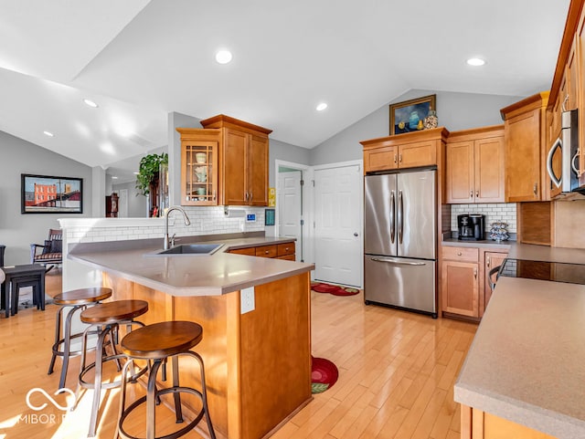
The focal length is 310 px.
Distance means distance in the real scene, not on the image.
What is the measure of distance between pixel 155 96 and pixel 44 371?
105 inches

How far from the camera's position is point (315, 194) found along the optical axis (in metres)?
5.38

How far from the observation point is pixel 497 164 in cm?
342

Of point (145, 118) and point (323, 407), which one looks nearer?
point (323, 407)

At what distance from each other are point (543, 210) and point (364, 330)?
7.23 feet

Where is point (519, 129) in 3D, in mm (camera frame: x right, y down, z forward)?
(2230, -888, 3057)

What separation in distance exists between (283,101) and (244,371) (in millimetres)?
3277

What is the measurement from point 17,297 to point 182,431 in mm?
3705

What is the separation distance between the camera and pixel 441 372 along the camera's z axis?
238 cm

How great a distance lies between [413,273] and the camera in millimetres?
3713

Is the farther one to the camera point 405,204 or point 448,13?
point 405,204

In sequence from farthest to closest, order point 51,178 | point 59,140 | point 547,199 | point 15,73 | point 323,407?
1. point 51,178
2. point 59,140
3. point 15,73
4. point 547,199
5. point 323,407

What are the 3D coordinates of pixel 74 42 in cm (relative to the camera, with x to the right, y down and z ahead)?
(-159, -130, 228)

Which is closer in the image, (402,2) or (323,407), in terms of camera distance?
(323,407)

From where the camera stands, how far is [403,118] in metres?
4.38

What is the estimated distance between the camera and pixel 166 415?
6.21ft

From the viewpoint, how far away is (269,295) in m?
1.71

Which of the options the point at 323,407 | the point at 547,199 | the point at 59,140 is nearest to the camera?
the point at 323,407

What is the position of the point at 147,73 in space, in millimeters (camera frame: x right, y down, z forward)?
(-1367, -1380, 2938)

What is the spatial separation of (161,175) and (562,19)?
12.7 ft

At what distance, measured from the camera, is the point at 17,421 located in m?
1.84

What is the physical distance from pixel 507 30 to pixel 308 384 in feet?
9.73

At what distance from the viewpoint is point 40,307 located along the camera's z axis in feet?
12.9
